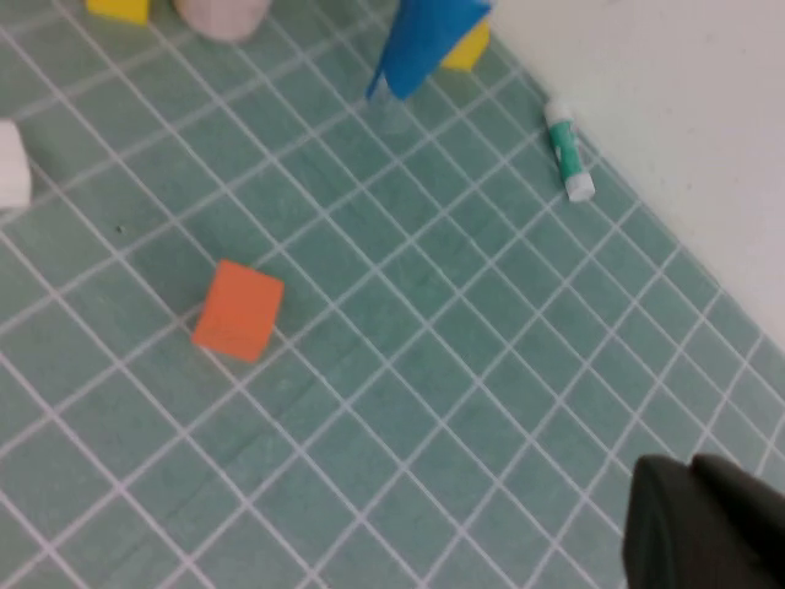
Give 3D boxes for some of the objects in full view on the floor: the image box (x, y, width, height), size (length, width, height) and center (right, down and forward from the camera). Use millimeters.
- orange block: [191, 260, 92, 102]; [37, 37, 38]; [-86, 12, 406] mm

